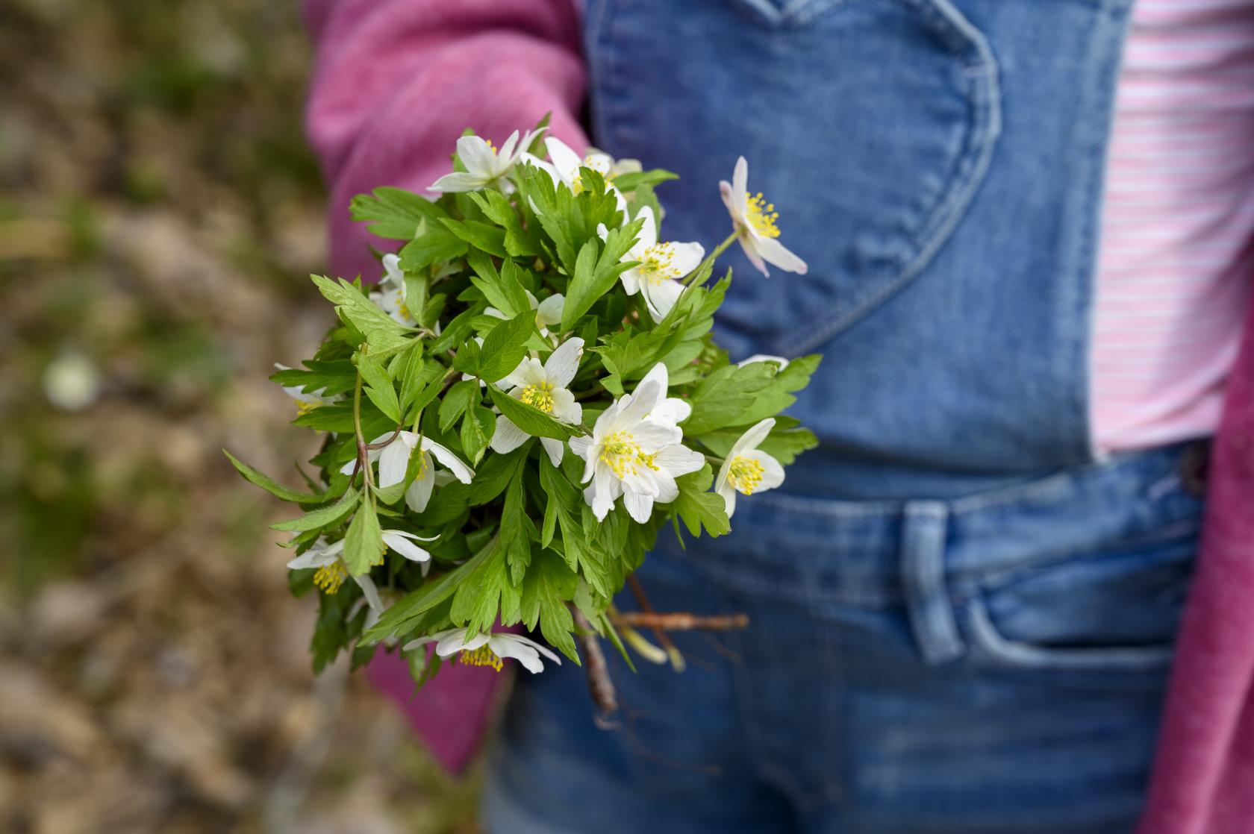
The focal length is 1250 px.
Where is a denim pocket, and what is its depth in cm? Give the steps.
Location: (1087, 609)
Endpoints: (967, 638), (1187, 581)
Span in the image = √((1187 - 967)² + (638 - 581)²) = 227 px
True span ≈ 7.2 cm
Distance from the camera = focal length · true span / span in the image = 1250 · 7.2 / 227 = 39.6 cm
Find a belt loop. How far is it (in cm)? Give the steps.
Location: (928, 581)
Endpoints: (918, 502), (938, 662)
Span in the image = √((938 - 918)² + (662 - 502)²) = 161 px
True span ≈ 5.0 cm
Distance from the camera = focal length · true span / span in the image = 1250 · 5.0 / 161 = 38.8 cm
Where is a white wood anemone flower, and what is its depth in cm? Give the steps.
Location: (487, 649)
Endpoints: (405, 644), (560, 659)
Span in the image = √((560 - 405)² + (659 - 644)²) = 156 px
True span ≈ 3.4 cm
Distance from the camera = focal length · true span / span in the image = 1250 · 3.4 / 156 = 27.2 cm
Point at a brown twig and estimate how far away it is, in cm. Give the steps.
Location: (680, 621)
Endpoints: (610, 618), (748, 624)
Span in the image = √((748 - 610)² + (624 - 618)²) = 138 px
True span ≈ 3.8 cm
Distance from the camera = focal length · true span / span in the image = 1250 · 3.8 / 138 = 34.4 cm
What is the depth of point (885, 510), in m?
0.39
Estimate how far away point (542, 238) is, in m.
0.27
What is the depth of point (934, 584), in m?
0.39
